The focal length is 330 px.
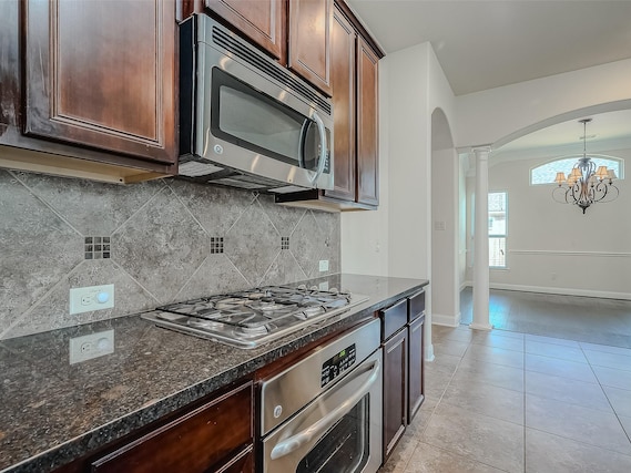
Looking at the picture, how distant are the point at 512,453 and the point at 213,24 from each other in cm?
245

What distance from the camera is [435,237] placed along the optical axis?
4.35 metres

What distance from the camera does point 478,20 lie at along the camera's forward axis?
2.69 m

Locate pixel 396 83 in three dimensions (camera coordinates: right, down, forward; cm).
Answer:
(78, -148, 316)

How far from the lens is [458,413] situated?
218cm

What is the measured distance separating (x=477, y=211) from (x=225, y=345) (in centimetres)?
408

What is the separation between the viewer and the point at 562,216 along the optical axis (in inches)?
255

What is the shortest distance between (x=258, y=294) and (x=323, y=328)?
1.90ft

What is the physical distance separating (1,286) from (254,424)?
2.56 feet

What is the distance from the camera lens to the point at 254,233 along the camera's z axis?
5.62ft

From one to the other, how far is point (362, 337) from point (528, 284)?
7.01 m

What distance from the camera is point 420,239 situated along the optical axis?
3051 mm

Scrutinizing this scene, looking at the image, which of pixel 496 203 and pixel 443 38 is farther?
pixel 496 203

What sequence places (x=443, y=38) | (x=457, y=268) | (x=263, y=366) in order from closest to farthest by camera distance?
(x=263, y=366), (x=443, y=38), (x=457, y=268)

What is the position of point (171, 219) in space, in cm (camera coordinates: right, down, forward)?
(-58, -7, 131)

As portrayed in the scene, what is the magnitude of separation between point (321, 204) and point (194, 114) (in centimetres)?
108

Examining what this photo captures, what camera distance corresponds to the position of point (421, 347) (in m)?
2.03

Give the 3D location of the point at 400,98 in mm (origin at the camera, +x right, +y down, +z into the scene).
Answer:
(819, -1331, 3131)

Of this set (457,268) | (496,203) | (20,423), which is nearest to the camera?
(20,423)

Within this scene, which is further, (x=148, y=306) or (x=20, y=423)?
(x=148, y=306)

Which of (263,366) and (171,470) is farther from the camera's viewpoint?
(263,366)

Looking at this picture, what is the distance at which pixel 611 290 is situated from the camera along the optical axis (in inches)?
239

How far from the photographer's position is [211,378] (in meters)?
0.67
